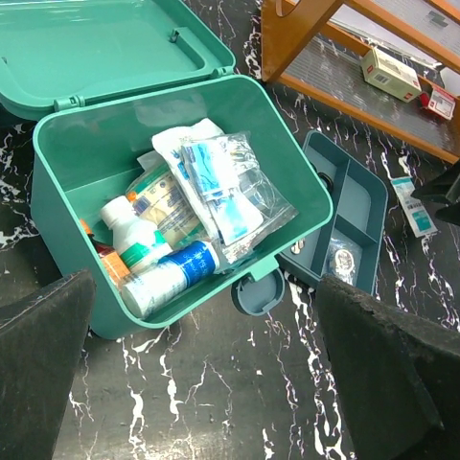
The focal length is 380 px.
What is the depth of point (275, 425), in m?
0.374
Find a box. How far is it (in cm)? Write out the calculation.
Pixel: (385, 72)
Edge pixels: (361, 59), (421, 91)
Size in pixels = sqrt((421 - 361)**2 + (91 - 59)**2) = 68 px
Physical size ~ 12.6 cm
Distance = focal length * physical size / size in pixels = 380 * 12.6 / 68 = 70.4 cm
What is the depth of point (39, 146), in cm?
24.4
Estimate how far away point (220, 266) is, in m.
0.336
